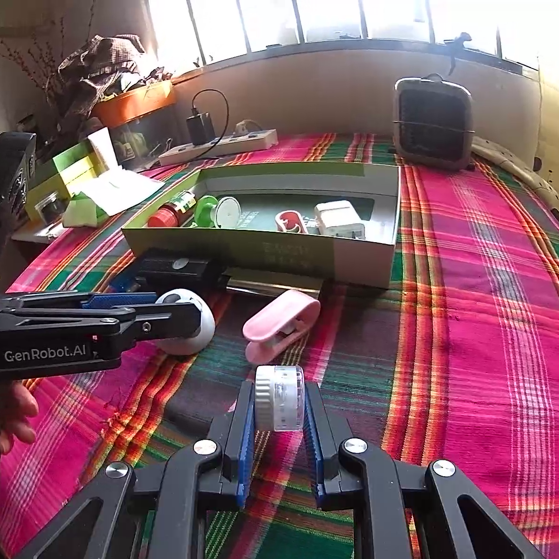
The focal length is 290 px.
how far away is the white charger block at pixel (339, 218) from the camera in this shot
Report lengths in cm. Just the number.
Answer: 21.2
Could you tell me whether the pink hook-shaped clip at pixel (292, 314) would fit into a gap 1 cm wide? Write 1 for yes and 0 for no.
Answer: 0
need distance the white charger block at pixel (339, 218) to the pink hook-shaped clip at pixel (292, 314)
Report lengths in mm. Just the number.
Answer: 104
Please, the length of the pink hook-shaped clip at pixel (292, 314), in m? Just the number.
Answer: 0.047
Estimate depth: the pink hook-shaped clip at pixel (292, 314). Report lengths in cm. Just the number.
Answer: 15.2
